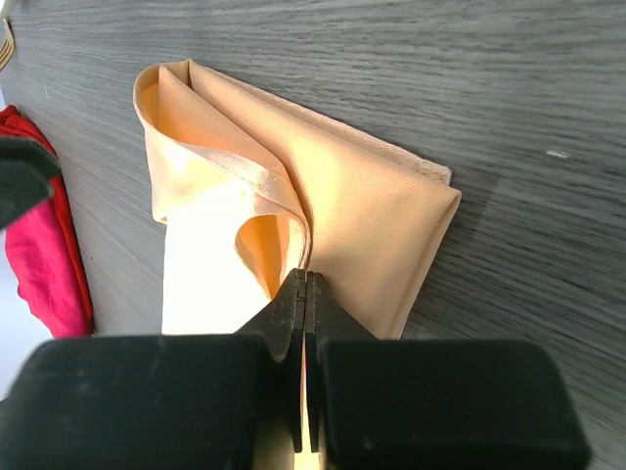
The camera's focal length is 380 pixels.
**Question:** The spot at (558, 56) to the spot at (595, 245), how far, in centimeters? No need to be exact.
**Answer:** Approx. 4cm.

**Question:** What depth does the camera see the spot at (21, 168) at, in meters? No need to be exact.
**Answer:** Approx. 0.13m.

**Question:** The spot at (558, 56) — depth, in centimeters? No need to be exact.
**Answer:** Approx. 8cm.

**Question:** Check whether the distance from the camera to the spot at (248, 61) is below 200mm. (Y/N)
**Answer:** Y.

